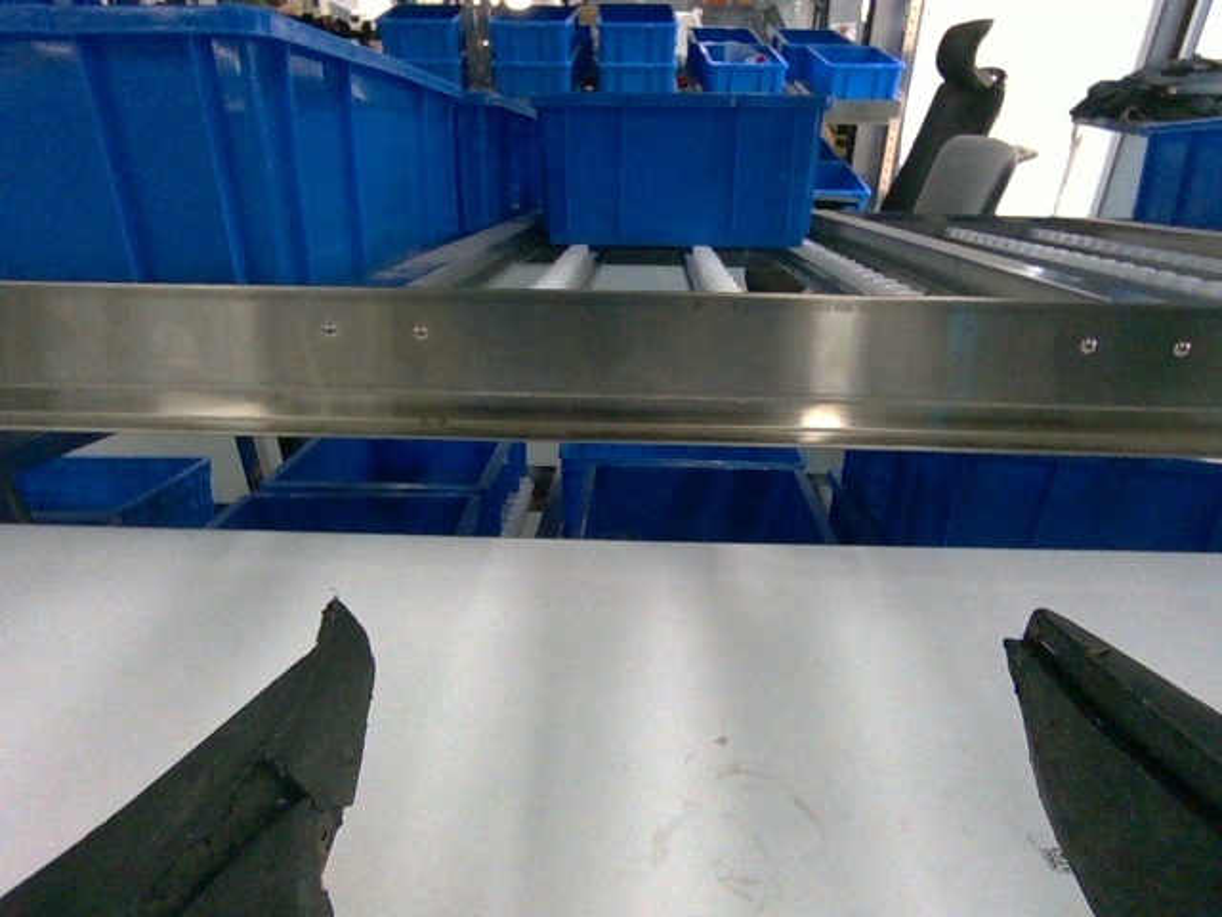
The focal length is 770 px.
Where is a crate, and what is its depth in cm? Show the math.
Position in the image: (739, 195)
Edge pixels: (545, 170), (814, 170)
Apparent span = 814 - 545 = 269 px
Actual span: about 31.6 cm
Distance = focal length * actual span / apparent span = 770 * 31.6 / 269 = 90.5 cm
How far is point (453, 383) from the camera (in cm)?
49.4
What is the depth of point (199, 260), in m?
0.479
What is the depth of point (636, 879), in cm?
34.0
